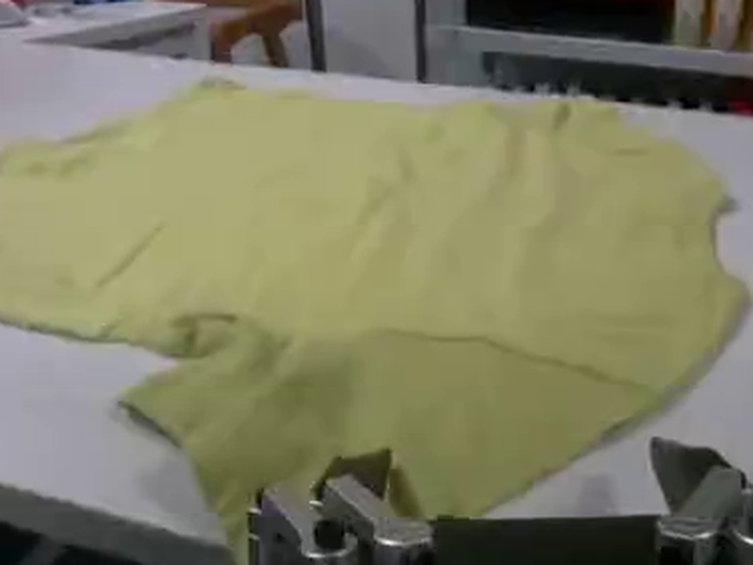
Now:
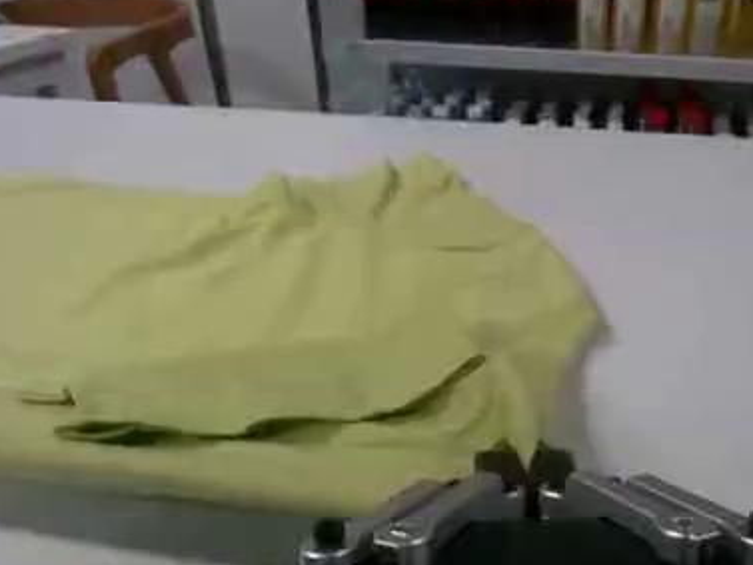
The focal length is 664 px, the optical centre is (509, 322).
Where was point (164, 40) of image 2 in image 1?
[276, 22]
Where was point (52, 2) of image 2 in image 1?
out of view
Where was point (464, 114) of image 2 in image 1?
hidden
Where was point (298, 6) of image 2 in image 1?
out of view
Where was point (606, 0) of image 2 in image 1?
out of view
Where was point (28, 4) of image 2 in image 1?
out of view
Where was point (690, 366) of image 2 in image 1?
out of view
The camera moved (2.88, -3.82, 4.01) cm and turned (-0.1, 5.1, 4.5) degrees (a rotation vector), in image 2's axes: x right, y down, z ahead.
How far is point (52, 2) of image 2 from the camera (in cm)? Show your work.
Match in image 1: out of view, so can't triangulate
Depth: about 167.8 cm
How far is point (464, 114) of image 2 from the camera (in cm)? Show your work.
Match in image 1: hidden, so can't triangulate
Depth: about 141.4 cm
